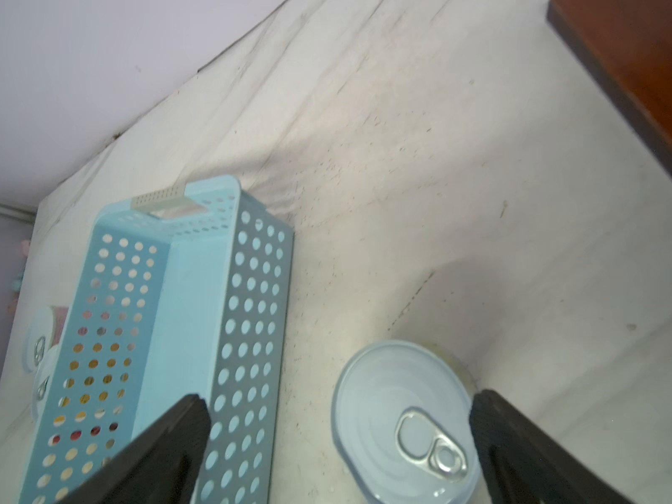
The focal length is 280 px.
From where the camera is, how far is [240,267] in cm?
20.7

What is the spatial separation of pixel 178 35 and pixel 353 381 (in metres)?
0.47

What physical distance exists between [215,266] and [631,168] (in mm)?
350

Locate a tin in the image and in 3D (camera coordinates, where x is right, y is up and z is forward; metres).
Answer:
(395, 384), at (0.031, -0.064, 0.148)

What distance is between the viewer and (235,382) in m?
0.20

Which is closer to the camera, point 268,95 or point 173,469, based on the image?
point 173,469

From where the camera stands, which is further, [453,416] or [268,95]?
[268,95]

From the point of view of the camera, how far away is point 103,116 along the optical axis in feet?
1.56

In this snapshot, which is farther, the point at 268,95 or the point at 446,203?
the point at 268,95

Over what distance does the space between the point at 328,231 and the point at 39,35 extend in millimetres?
459

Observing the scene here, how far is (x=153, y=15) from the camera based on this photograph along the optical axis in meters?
0.36

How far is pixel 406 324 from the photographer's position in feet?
0.69

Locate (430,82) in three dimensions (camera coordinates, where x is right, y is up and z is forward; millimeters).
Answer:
(83, 140, 247)

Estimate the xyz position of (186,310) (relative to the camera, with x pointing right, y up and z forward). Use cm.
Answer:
(-16.9, -6.1, 32.0)

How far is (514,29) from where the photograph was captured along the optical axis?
22.3 cm

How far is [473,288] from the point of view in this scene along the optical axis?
196 mm

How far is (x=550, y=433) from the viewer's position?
161 mm

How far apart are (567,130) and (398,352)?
0.18 meters
